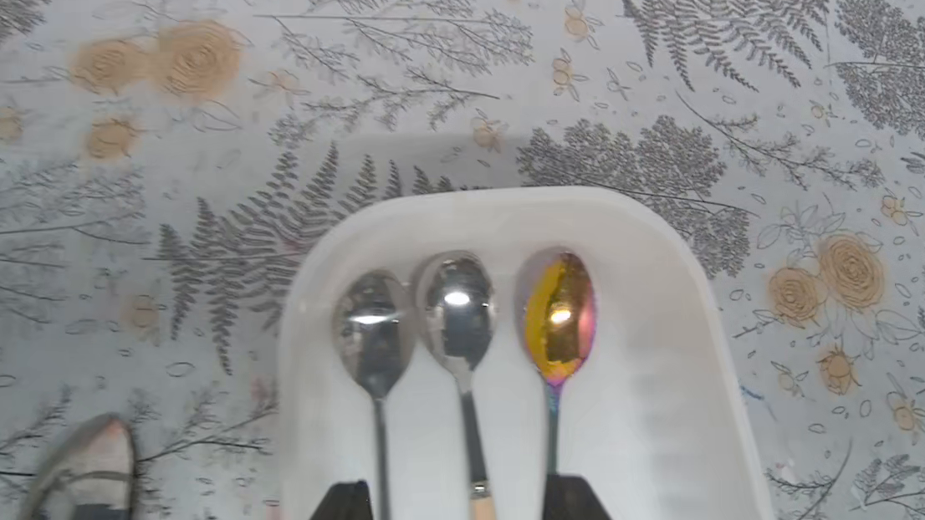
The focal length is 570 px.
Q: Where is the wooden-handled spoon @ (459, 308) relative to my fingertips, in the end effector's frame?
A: right by 4 millimetres, down by 66 millimetres, forward by 131 millimetres
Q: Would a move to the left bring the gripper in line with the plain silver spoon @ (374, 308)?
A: yes
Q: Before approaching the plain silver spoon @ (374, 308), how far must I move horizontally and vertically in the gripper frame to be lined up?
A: left by 31 millimetres, down by 61 millimetres
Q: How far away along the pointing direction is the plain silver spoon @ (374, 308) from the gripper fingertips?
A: about 125 millimetres
